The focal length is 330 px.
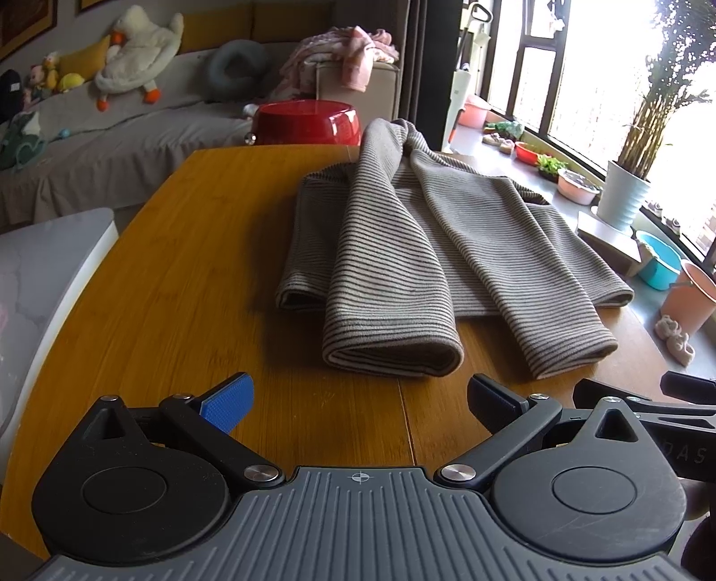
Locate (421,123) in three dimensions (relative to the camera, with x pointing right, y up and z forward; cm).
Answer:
(29.2, 80.3, 139.7)

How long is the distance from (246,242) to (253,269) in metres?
0.04

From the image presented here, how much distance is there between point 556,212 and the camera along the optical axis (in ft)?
1.22

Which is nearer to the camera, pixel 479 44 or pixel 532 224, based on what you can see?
pixel 532 224

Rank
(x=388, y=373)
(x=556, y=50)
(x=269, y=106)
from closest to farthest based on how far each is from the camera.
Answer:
(x=388, y=373)
(x=269, y=106)
(x=556, y=50)

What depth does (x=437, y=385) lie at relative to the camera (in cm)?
20.0

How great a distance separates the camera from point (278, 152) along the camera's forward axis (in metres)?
0.49

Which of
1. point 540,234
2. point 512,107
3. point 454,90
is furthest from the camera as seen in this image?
point 512,107

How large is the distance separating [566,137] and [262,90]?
2.56 m

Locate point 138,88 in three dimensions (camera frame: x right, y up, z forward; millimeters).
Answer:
(-1085, 1020, 1139)

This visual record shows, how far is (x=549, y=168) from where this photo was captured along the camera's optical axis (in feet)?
7.11

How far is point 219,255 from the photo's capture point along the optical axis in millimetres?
282

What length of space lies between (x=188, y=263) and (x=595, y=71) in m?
3.07

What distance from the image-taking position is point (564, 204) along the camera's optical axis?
1.86 metres

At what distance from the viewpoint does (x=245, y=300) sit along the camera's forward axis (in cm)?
24.3

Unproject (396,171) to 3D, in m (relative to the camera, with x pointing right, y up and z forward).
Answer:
(0.046, 0.152, 0.391)

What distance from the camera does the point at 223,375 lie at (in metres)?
0.19

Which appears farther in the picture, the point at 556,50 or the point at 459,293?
the point at 556,50

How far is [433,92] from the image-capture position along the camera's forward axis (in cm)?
130.3

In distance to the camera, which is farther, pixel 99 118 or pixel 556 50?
pixel 556 50

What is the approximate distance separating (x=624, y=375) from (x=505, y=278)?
0.450ft

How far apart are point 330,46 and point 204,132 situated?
478mm

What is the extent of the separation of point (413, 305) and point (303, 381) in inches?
3.21
